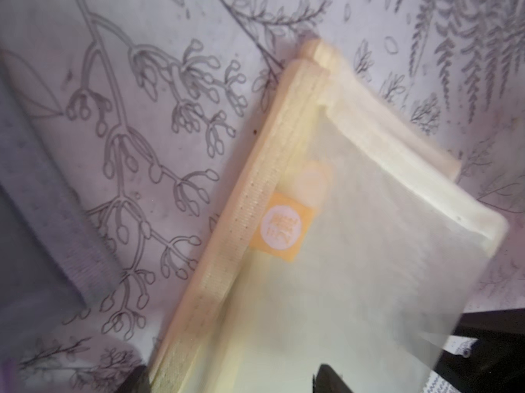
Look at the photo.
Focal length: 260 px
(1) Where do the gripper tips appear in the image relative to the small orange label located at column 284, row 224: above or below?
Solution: below
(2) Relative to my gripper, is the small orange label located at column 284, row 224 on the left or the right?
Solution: right
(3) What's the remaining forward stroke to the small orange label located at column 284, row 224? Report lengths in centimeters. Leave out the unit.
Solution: 3.4
